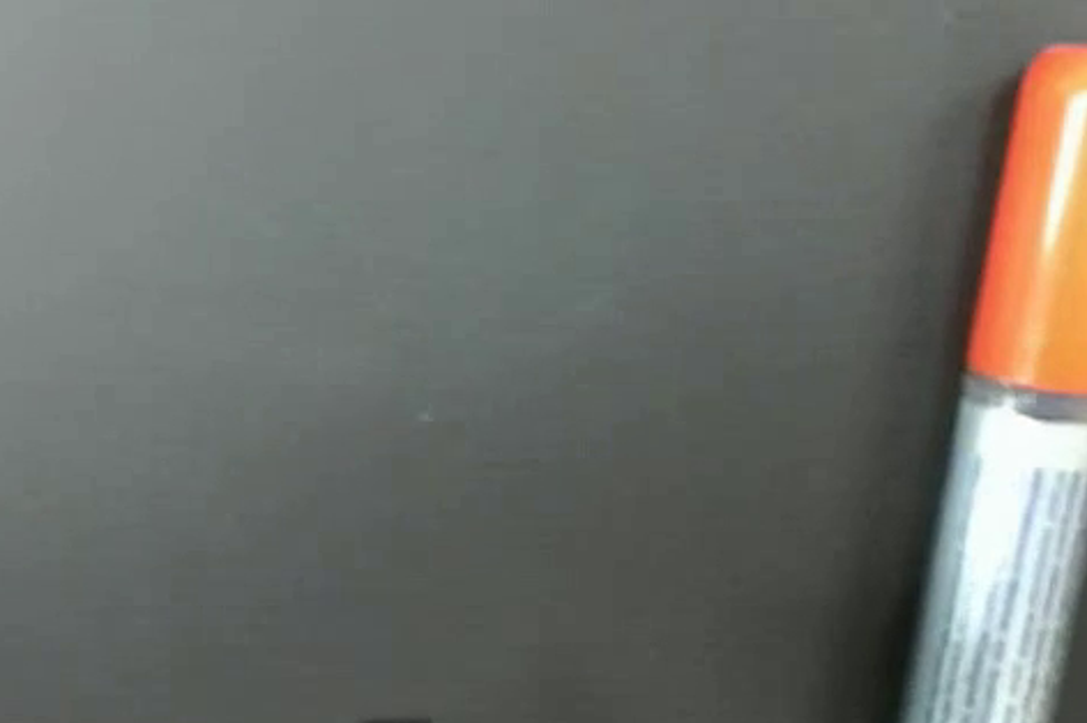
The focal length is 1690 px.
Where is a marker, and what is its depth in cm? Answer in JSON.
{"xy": [1009, 562], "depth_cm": 19.6}
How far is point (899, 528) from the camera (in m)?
0.214
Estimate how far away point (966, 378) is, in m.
0.197
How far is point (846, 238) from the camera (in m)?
0.201
